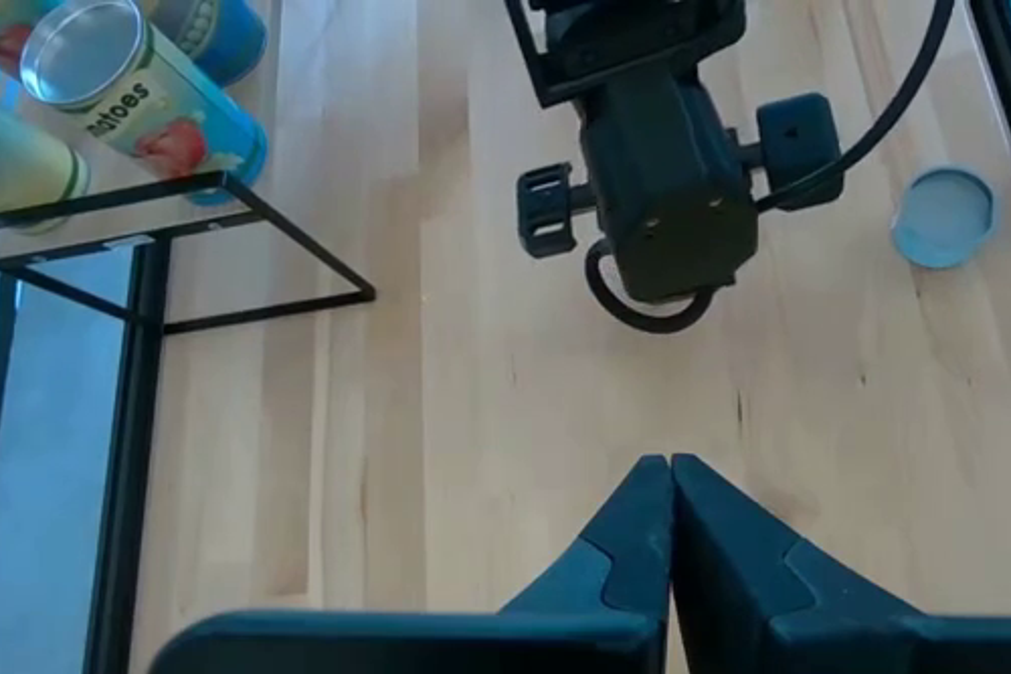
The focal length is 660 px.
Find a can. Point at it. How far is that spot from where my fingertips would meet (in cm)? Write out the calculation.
Where the fingertips would meet: pixel (662, 485), depth: about 11.0 cm
Can: pixel (108, 71), depth: about 32.6 cm
Ahead = object depth - fingertip depth = 32.6 - 11.0 = 21.6 cm
Right of the fingertips: about -25.9 cm
Down from the fingertips: about -17.0 cm
Total distance = sqrt(ahead^2 + right^2 + down^2) = sqrt(21.6^2 + (-25.9)^2 + (-17.0)^2) = 37.8 cm
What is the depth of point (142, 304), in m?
0.56
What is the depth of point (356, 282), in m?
0.52
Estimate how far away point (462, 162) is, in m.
0.56
